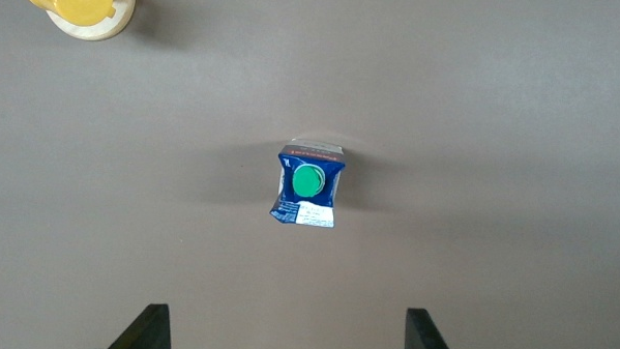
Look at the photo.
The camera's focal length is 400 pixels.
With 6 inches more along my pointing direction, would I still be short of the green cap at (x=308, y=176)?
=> yes
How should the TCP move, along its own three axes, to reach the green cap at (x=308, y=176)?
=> 0.2 inches right / 1.7 inches up / 9.6 inches forward
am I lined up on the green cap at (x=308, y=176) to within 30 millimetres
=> no
